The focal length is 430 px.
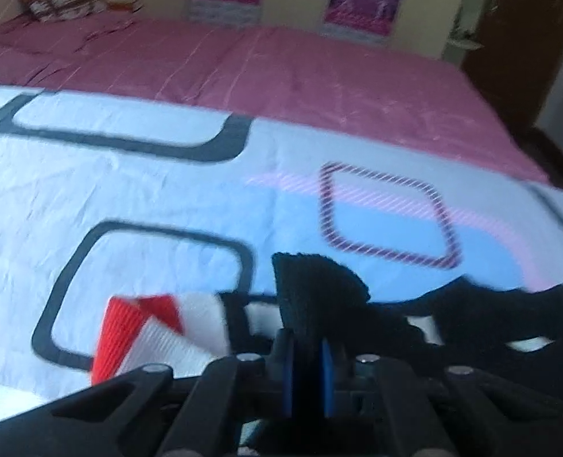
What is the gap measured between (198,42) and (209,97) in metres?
0.573

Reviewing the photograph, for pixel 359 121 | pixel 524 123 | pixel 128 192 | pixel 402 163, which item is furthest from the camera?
pixel 524 123

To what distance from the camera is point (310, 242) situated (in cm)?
27.9

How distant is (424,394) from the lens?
0.080 meters

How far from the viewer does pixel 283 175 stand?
33.2cm

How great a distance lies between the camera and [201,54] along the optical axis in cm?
135.7

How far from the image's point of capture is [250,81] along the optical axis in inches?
43.41

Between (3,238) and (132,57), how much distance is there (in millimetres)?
1218

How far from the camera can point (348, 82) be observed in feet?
4.107

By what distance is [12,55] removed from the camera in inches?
40.34

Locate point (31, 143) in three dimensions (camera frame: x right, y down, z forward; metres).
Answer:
(-0.207, -0.071, 0.305)

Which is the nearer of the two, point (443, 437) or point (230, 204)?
point (443, 437)

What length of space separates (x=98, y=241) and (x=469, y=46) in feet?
9.193

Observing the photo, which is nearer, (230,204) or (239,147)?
(230,204)

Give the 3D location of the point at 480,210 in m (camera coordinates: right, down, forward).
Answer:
(0.179, -0.017, 0.356)

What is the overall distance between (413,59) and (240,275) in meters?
1.748

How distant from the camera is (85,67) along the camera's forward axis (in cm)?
112.8
